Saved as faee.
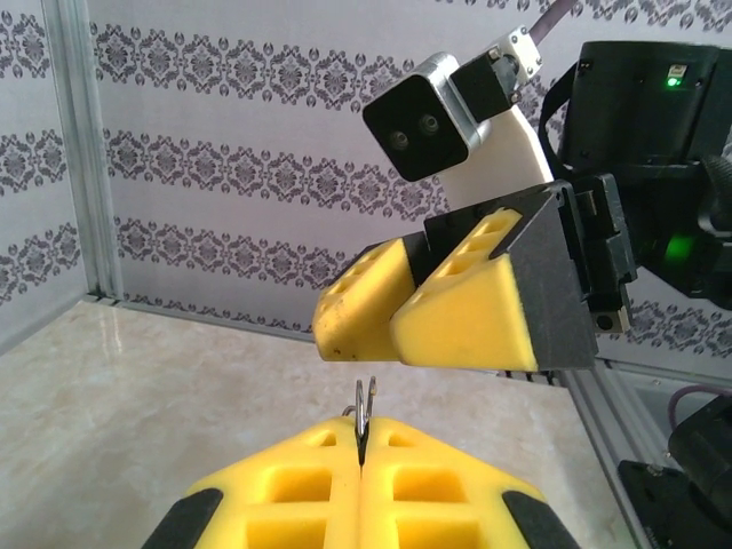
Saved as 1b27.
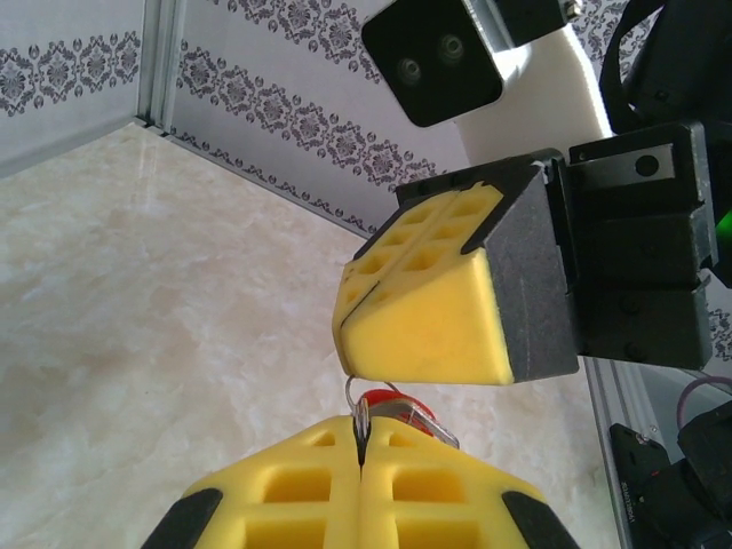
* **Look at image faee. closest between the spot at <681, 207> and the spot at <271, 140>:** The spot at <681, 207>.
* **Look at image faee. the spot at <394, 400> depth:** 0.542 m.
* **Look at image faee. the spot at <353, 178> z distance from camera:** 0.621 m.
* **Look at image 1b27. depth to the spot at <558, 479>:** 0.441 m.
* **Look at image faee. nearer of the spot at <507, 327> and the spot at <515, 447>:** The spot at <507, 327>.
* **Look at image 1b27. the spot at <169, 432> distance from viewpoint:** 0.336 m.
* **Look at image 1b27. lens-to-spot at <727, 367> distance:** 0.685 m.
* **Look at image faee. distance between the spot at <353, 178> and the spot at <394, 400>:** 0.299 m.
